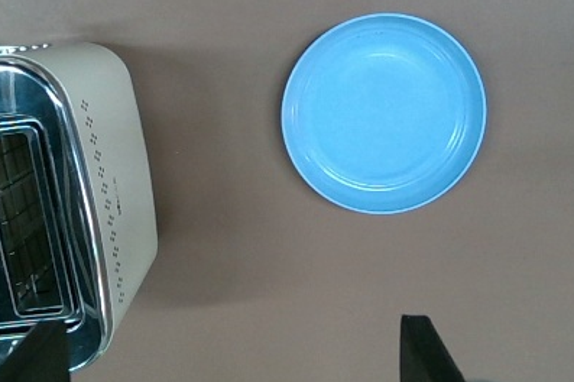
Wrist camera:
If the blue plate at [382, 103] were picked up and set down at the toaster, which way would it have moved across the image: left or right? Left.
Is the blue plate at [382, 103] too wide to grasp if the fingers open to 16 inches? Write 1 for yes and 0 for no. 0
